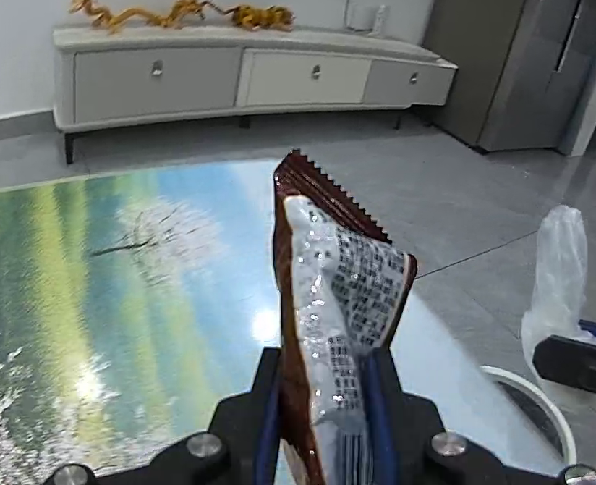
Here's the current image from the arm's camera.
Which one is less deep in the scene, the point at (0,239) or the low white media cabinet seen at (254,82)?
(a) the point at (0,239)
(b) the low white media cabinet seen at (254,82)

a

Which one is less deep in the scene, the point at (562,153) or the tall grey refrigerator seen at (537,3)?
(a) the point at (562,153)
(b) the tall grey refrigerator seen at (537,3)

b

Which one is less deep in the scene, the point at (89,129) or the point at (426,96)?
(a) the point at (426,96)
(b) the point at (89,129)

b

